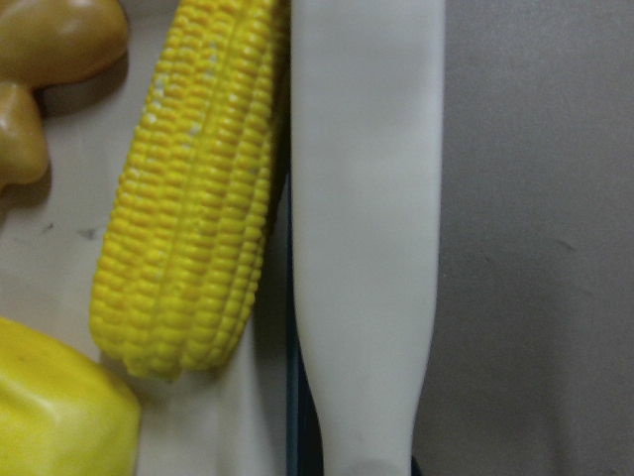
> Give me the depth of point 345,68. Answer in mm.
About 117 millimeters from the camera.
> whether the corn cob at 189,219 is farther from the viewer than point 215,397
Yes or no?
no
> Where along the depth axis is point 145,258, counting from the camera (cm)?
Maybe 14.4 centimeters.
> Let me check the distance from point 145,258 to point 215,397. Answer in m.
Roughly 0.073 meters in a straight line.
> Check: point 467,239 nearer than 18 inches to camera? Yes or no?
yes
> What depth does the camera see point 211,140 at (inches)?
About 5.6 inches.
